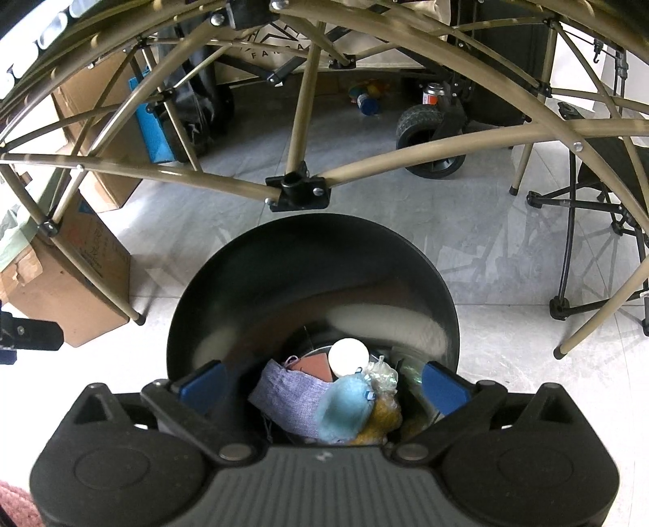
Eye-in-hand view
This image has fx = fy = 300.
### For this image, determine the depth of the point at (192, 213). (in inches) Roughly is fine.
~28 inches

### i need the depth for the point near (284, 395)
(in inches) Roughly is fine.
~14 inches

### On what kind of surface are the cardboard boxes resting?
A tiled floor.

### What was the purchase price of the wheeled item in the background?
The photo does not reveal its price.

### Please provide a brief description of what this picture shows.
A gripper is positioned over a round black container holding assorted small items, with tan metal poles, cardboard boxes and a wheel visible around it on a tiled floor.

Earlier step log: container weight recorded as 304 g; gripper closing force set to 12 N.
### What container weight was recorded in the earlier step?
304 g.

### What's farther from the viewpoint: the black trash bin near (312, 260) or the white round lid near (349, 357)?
the white round lid

